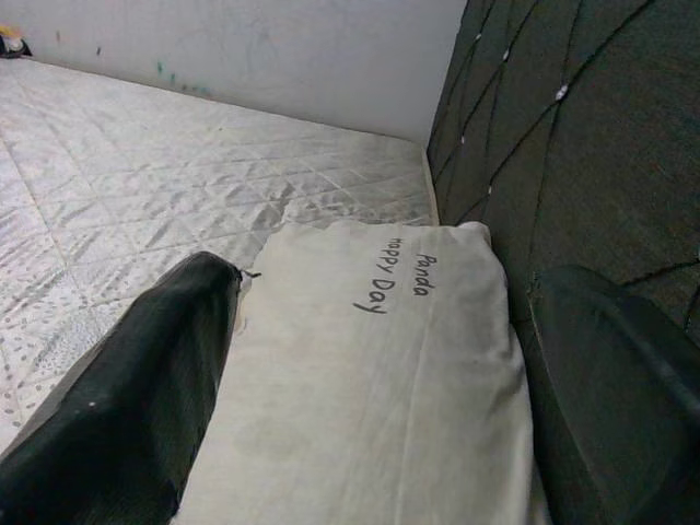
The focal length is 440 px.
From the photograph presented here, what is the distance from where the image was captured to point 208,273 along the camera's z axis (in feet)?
0.286

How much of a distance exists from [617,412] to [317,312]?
0.369 m

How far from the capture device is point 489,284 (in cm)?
51.7

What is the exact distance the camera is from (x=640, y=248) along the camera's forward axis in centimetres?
31.9

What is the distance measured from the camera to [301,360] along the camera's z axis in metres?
0.382

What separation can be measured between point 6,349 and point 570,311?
2.092 feet

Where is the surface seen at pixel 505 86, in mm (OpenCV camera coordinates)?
(238, -266, 696)

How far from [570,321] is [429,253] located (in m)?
0.450

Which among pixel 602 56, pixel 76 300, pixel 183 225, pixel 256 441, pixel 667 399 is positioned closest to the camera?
pixel 667 399

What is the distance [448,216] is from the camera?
0.908 metres

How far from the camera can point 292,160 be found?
3.640ft

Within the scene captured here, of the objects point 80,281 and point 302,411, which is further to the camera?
point 80,281

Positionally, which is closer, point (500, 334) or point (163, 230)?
point (500, 334)

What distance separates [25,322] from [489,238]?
616 millimetres

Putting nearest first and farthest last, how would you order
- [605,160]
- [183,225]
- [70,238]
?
[605,160] < [70,238] < [183,225]

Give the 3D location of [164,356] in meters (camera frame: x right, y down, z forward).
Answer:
(-0.027, 0.014, 0.064)

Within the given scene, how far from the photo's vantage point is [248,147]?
112.5 cm

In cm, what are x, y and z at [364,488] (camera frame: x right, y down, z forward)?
(0.7, 15.1, 29.0)

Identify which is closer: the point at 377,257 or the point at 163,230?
the point at 377,257

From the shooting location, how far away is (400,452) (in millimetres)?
312

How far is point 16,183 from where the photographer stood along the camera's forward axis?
31.89 inches

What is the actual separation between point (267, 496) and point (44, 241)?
0.612 m

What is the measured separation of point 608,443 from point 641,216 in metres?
0.308
